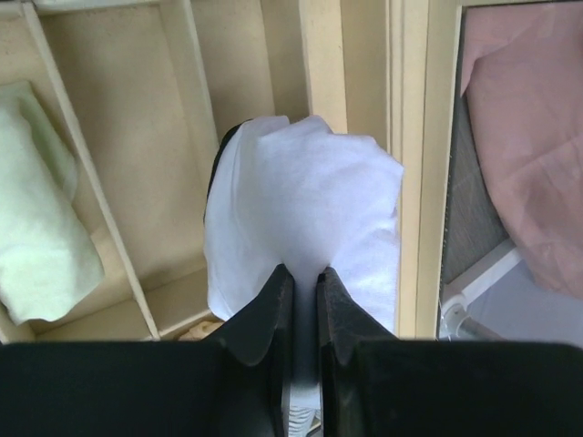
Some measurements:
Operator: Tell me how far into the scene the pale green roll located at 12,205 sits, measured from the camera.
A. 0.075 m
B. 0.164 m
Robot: B
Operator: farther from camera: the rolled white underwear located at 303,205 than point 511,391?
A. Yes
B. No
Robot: A
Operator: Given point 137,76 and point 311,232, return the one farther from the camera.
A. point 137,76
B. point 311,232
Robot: A
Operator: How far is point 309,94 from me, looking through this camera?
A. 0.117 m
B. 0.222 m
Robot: B
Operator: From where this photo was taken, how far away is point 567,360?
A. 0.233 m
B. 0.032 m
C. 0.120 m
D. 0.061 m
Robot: B
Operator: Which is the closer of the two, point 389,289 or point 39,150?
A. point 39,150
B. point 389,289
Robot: B
